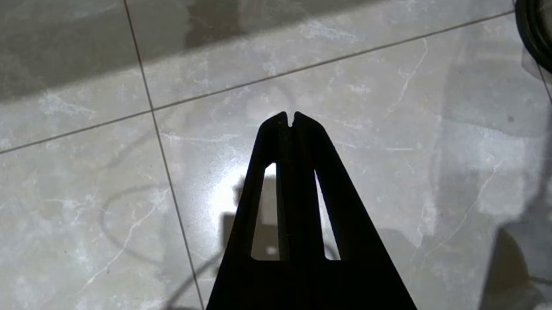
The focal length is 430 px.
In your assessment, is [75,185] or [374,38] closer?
[75,185]

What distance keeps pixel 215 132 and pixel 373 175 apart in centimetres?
25.6

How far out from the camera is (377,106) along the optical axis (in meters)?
0.695

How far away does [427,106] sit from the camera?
698mm

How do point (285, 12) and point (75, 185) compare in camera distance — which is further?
point (285, 12)

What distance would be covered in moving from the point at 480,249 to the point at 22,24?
2.656ft

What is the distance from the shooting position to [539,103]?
0.706m

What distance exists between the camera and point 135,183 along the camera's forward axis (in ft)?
2.155

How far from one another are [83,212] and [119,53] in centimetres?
26.0

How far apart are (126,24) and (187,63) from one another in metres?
0.122

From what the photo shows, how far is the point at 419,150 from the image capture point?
68.7 cm

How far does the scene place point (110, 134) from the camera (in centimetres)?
66.6

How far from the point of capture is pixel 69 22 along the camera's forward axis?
688 mm

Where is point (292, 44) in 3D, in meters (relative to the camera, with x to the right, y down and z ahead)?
(0.026, -0.180, 0.703)

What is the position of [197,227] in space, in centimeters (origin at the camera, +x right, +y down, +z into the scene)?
(-12.1, 11.1, 65.3)

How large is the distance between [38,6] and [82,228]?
0.373 m

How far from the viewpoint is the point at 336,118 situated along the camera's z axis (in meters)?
0.689

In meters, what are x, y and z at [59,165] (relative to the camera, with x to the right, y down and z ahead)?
(-0.337, 0.018, 0.655)

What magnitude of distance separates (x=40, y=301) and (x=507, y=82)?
804 mm

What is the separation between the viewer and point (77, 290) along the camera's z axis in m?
0.633
